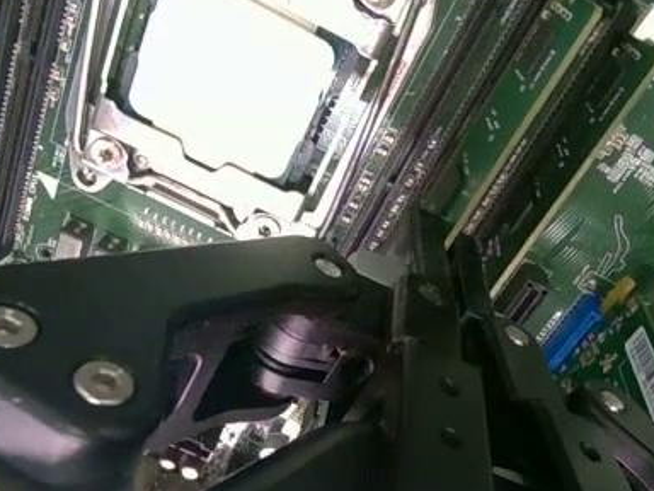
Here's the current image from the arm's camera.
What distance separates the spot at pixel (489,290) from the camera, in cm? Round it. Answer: About 16 centimeters from the camera.
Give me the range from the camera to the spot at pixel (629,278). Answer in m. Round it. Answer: The spot at pixel (629,278) sits about 0.18 meters away.
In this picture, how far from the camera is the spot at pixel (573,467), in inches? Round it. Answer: Somewhere near 3 inches.
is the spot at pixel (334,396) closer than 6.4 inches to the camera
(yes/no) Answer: Yes
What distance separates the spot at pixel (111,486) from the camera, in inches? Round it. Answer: I'd estimate 3 inches.
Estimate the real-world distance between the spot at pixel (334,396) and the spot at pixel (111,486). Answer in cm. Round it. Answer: Approximately 5 centimeters.
